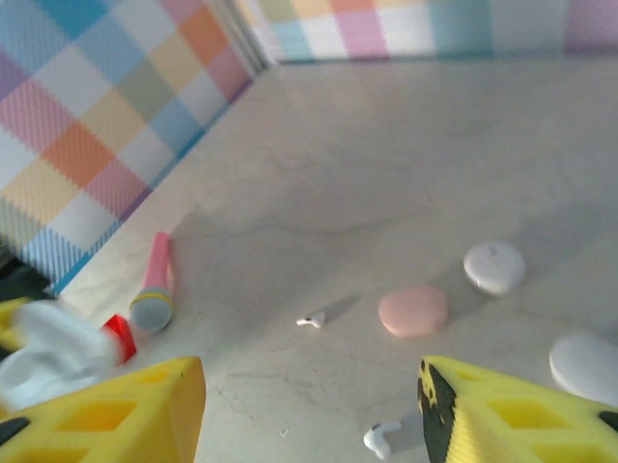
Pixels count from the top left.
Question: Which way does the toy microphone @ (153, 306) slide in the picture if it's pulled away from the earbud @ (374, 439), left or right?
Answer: left

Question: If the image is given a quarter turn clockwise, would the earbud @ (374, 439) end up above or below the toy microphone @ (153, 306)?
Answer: below

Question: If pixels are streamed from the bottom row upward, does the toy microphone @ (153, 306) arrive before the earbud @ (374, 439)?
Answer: no

